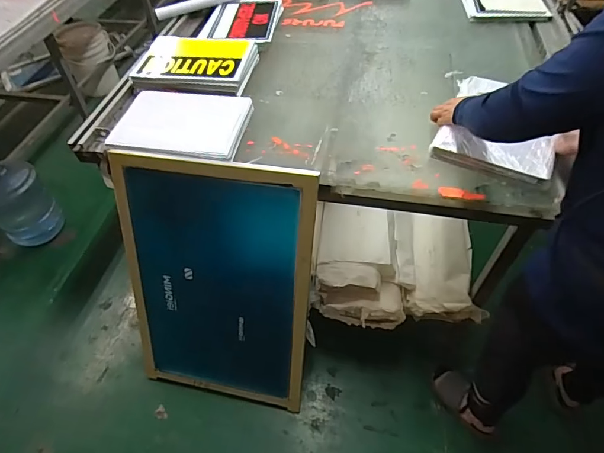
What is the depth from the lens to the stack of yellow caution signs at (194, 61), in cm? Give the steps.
Edge pixels: (135, 65), (253, 70)
Real size parallel to the image plane ≈ 39.4 cm
Size in the image = sqrt((253 - 135)^2 + (70 - 65)^2) = 118 px
Focal length ≈ 400 px
Depth = focal length * real size / size in the image = 400 * 39.4 / 118 = 133.6 cm
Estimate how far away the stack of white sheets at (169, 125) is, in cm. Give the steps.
Edge pixels: (121, 117), (244, 131)
Real size parallel to the image plane ≈ 35.5 cm
Size in the image = sqrt((244 - 121)^2 + (131 - 117)^2) = 124 px
Depth = focal length * real size / size in the image = 400 * 35.5 / 124 = 114.5 cm
